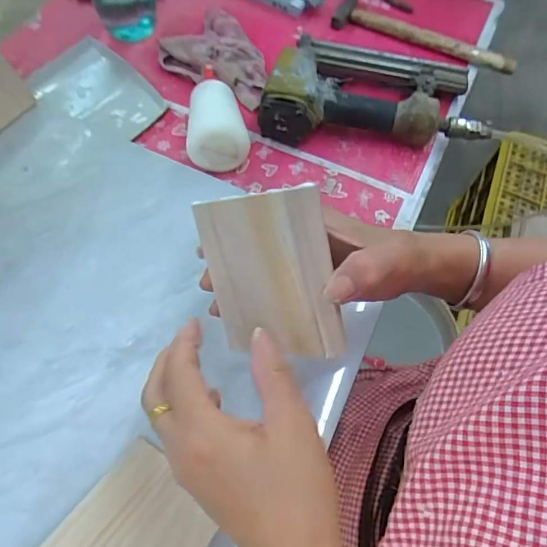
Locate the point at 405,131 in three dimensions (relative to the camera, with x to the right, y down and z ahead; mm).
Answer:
(146, -157, 490)

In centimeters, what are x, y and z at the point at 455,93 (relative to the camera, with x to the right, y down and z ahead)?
(22.0, -21.8, 53.6)

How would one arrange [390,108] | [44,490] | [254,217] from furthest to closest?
[390,108], [44,490], [254,217]

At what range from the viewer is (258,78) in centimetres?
54.3

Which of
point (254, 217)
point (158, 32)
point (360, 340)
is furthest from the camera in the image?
point (158, 32)

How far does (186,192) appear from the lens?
45.1cm

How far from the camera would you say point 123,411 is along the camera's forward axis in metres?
0.356

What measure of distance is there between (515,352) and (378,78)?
1.430ft

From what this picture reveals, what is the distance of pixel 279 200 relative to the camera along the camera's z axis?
260 millimetres

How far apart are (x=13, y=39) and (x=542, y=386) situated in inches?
28.68

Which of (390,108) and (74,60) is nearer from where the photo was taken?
(390,108)

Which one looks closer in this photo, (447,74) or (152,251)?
(152,251)

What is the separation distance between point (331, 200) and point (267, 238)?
0.219m

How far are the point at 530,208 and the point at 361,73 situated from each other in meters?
0.642

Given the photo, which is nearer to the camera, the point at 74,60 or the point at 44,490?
the point at 44,490

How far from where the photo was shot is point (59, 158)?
0.465 metres

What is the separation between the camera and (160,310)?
395mm

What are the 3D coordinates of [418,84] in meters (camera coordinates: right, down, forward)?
(0.173, -0.226, 0.530)

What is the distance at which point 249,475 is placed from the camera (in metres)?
0.213

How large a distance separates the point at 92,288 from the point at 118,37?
389 millimetres

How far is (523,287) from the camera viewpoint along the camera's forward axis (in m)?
0.235

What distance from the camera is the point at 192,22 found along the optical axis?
60.9 cm

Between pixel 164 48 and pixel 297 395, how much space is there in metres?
0.502
